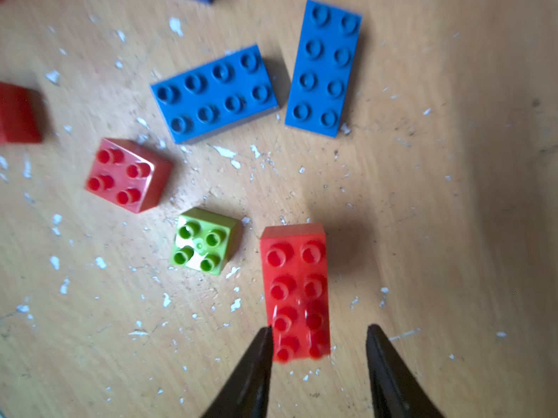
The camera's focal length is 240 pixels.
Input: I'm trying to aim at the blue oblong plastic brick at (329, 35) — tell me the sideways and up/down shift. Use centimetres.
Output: 0.7 cm to the right and 10.7 cm up.
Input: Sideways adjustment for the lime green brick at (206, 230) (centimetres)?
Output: 6.7 cm to the left.
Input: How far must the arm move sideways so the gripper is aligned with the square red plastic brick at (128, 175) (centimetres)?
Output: 10.5 cm to the left.
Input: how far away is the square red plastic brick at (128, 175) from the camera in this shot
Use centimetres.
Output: 13.4 cm.
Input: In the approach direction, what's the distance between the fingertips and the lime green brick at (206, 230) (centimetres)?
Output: 6.2 cm.
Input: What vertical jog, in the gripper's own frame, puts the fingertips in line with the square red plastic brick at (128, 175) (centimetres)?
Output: 4.1 cm up.
